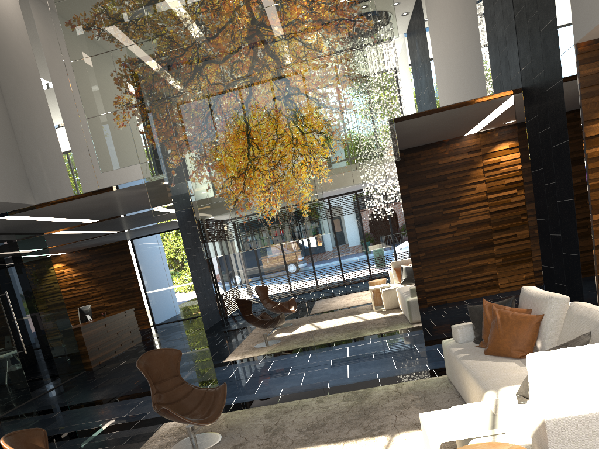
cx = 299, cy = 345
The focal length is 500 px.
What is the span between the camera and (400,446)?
3.75 meters

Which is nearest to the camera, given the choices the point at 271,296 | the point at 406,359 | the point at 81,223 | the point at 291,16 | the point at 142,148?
the point at 291,16

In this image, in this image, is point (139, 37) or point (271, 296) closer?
point (139, 37)

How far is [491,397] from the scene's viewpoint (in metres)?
3.26

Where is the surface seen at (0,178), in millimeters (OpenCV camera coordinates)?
(-3545, -1991, 5988)

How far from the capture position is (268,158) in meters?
5.30

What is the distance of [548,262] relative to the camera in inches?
234

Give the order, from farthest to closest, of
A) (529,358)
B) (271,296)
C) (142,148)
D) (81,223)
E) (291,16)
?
(81,223) > (271,296) > (142,148) > (291,16) > (529,358)

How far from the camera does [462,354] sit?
14.1 ft

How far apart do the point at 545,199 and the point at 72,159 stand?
18.9 ft

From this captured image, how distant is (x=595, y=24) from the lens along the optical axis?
13.3ft

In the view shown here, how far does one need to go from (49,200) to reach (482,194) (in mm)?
6858

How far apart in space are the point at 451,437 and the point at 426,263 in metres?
6.89

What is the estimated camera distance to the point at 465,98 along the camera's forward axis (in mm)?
5836

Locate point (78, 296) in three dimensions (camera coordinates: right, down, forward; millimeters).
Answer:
(-7016, -1555, 16025)

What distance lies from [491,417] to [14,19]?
7.08 metres

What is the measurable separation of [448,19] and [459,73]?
593 millimetres

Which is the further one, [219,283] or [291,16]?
[219,283]

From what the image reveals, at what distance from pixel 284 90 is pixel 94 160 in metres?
2.75

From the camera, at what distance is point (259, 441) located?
4.45 meters

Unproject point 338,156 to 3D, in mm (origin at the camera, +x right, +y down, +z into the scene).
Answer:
(410, -1964, 5233)

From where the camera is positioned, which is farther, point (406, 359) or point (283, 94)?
point (406, 359)

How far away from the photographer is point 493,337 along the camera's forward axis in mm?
4041
